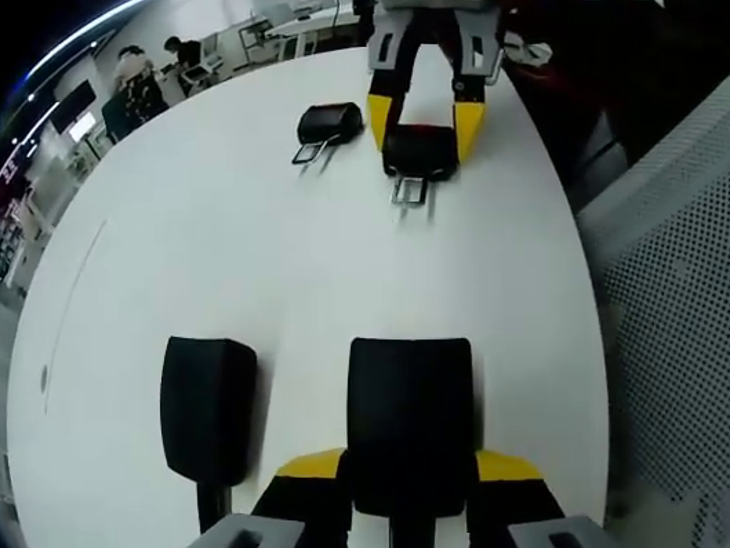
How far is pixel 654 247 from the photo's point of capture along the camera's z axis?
10.9cm

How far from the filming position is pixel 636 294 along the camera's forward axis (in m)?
0.12

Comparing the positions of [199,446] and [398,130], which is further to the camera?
[398,130]

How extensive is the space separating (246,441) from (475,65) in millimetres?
271

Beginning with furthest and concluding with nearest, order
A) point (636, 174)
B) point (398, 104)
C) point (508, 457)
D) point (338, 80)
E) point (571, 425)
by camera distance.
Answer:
point (338, 80), point (398, 104), point (636, 174), point (571, 425), point (508, 457)

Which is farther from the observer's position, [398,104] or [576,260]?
[398,104]

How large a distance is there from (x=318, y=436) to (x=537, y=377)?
112mm

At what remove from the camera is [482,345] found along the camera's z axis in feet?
0.43

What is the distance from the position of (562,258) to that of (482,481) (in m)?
0.14

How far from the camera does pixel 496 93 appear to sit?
10.62 inches

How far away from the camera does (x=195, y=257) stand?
0.670 ft

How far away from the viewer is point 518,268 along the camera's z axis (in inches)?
5.92

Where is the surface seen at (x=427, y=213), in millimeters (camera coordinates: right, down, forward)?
(39, -39, 181)

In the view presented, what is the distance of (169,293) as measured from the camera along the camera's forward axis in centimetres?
19.2

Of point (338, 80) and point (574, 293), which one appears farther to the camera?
point (338, 80)

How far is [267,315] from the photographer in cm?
16.3

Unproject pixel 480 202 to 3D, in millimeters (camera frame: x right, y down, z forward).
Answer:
(75, -49, 180)

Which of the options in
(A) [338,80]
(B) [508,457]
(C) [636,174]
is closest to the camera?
(B) [508,457]

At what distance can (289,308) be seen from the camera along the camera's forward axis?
16.3cm

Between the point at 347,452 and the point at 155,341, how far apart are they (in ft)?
0.56

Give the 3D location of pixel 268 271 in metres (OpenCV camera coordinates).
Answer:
(-0.062, -0.003, 0.180)

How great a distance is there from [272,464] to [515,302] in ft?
0.50

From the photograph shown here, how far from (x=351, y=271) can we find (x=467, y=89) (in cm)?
15.1
